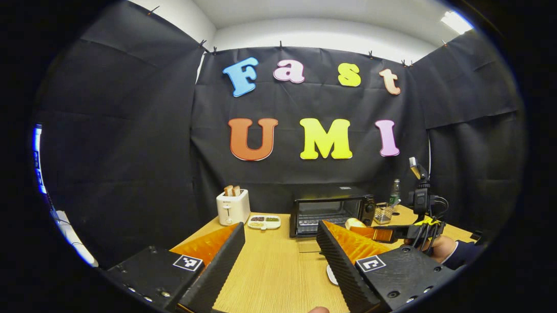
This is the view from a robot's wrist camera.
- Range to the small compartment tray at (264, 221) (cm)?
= 70.4
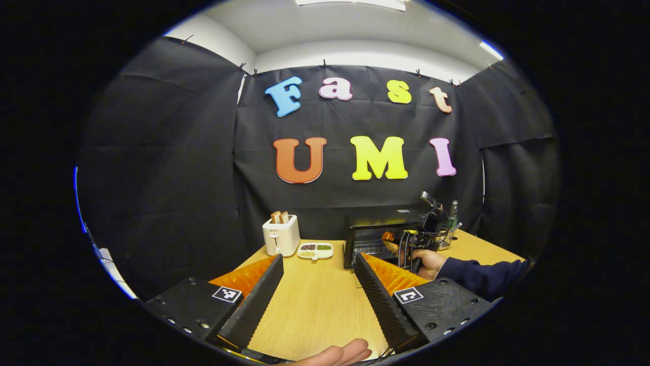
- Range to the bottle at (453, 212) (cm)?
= 61.1
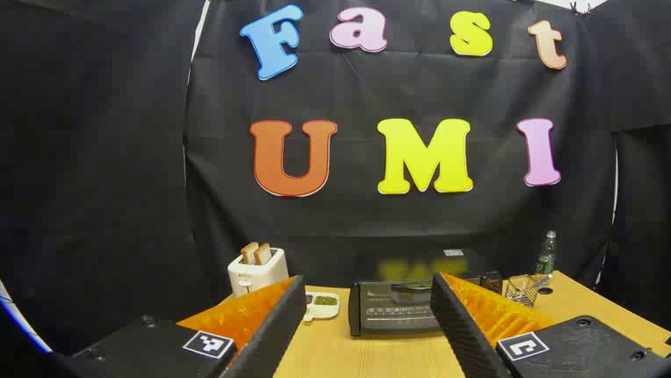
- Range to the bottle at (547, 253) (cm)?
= 63.5
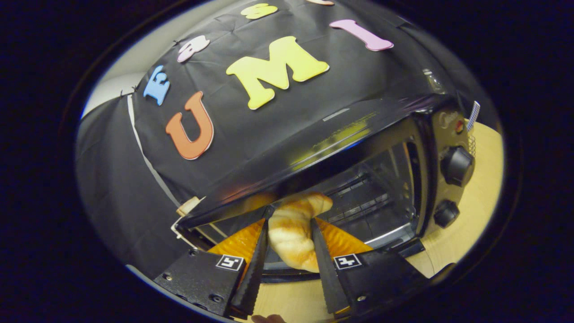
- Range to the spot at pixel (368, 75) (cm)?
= 37.6
